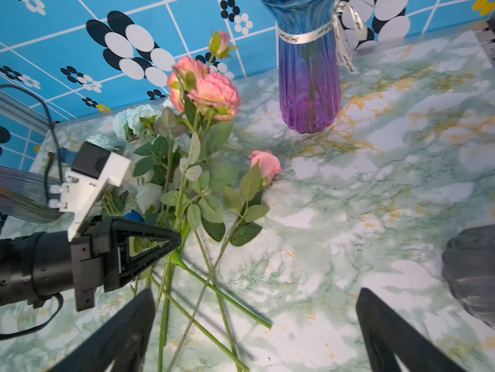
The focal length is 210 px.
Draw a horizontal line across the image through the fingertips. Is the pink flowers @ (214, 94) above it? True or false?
true
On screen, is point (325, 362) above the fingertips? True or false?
false
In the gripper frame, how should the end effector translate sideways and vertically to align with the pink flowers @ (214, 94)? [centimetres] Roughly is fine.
4 centimetres left, then 7 centimetres up
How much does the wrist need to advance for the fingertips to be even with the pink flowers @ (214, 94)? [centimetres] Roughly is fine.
19 centimetres
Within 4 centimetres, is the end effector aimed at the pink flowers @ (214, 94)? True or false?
false
